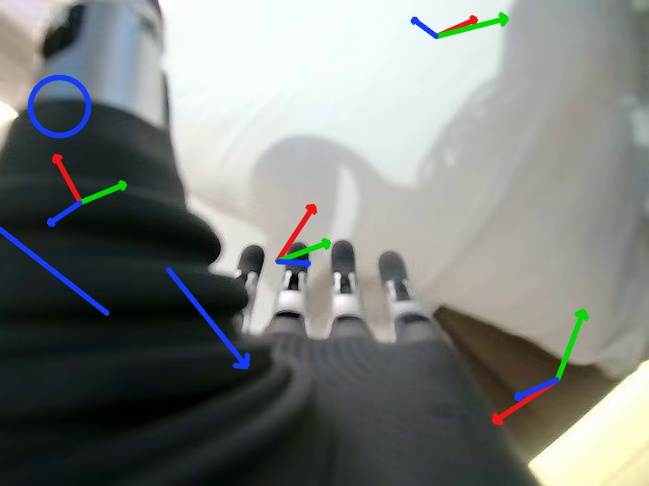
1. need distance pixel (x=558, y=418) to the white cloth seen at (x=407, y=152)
11.8 inches
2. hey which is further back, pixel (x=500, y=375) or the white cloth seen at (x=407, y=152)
pixel (x=500, y=375)
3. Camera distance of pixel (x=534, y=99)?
8.1 inches
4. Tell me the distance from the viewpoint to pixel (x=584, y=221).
8.3 inches
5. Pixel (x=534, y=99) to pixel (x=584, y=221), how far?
3.6 inches
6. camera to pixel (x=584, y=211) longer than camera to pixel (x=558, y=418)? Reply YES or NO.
NO
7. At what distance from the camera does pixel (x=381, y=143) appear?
9.8 inches
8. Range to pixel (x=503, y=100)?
8.3 inches
